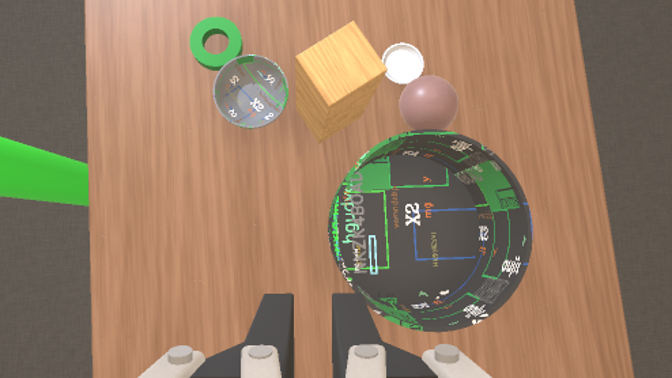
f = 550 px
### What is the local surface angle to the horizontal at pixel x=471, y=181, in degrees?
87 degrees

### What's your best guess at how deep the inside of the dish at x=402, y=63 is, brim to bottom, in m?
0.007 metres

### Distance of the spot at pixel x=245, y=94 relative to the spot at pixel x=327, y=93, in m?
0.224 metres

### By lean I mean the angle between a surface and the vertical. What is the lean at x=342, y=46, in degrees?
90 degrees

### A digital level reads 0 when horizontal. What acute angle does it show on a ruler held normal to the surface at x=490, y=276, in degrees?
1 degree

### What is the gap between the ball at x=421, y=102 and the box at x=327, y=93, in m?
0.043 metres

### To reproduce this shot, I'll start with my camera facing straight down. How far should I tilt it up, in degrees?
6 degrees

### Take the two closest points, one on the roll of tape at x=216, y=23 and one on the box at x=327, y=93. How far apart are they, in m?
0.092 metres

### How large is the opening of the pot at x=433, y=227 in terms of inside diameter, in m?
0.178 metres

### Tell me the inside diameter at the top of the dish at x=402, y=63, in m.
0.047 metres

